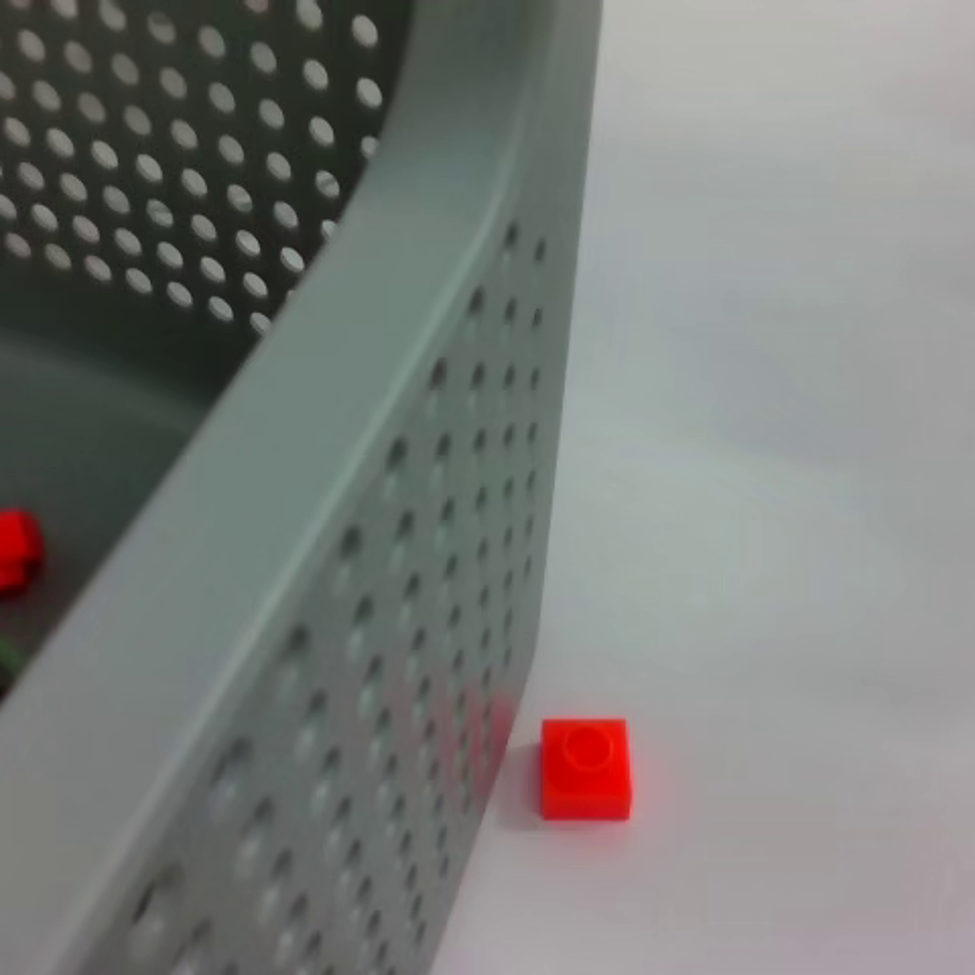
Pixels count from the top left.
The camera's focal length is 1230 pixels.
Q: the small red block seen at 583,750 how wide
a. 0.034 m b. 0.016 m c. 0.165 m d. 0.075 m
A: b
Q: Checking: how far is the small red block seen at 583,750 from the grey-green storage bin seen at 124,299?
a. 0.068 m b. 0.139 m
A: b
